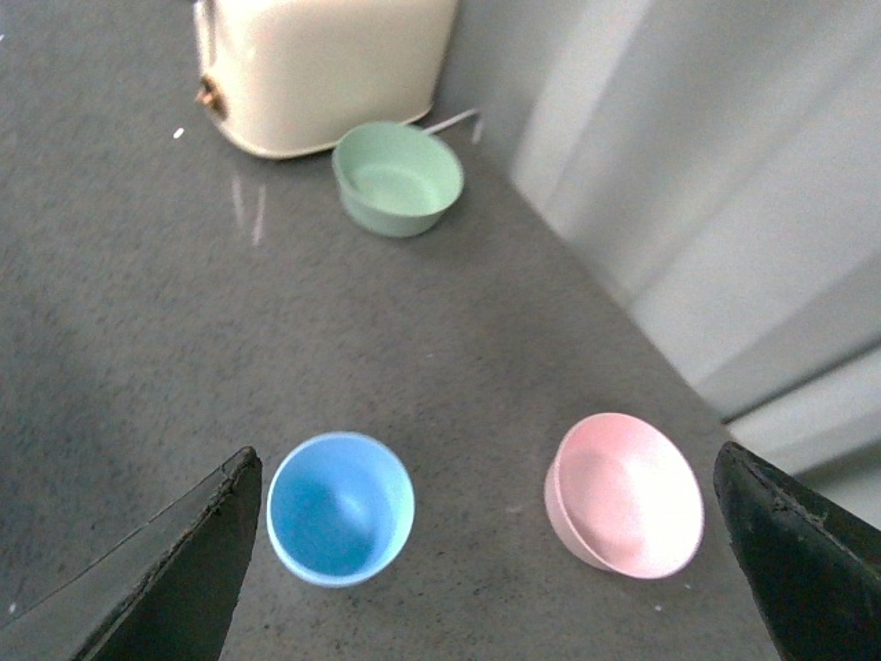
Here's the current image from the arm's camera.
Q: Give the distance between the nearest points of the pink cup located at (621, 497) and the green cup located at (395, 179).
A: ~22.1 cm.
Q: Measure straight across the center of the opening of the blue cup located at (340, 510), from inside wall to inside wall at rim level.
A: ~7.1 cm.
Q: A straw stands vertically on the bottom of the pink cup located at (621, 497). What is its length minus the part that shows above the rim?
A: ~4.3 cm.
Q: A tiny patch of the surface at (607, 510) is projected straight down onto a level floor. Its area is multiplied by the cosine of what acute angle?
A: ~2°.
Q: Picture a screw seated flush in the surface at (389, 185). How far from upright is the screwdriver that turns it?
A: ~4°.
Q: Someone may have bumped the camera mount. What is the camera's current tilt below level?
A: ~53°.
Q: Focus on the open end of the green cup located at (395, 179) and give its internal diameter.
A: ~11.3 cm.
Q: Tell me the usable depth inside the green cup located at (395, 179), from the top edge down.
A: ~3.7 cm.
